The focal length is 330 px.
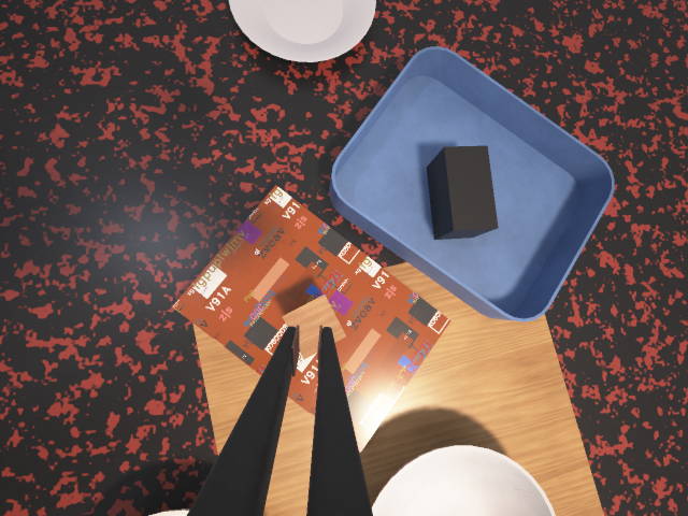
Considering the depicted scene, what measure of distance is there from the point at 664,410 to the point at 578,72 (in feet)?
1.203

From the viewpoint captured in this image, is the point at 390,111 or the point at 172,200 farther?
the point at 390,111

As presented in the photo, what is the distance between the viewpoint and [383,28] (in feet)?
1.157

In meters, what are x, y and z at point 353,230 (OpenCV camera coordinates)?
(0.009, -0.027, 0.323)

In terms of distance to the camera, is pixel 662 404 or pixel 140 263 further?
pixel 662 404

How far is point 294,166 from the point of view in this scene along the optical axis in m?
0.325

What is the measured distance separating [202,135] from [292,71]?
0.369 feet

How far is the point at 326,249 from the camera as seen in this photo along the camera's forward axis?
11.89 inches

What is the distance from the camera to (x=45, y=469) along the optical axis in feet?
0.898

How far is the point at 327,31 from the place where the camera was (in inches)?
13.45

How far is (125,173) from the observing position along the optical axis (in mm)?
309

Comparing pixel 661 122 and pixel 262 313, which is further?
pixel 661 122

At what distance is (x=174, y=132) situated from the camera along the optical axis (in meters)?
0.318

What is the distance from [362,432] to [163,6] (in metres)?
0.451

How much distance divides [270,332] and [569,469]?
12.24 inches

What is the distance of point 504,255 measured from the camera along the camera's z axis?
33.1cm

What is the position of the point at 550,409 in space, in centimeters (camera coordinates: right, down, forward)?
(20.0, 14.6, 32.0)
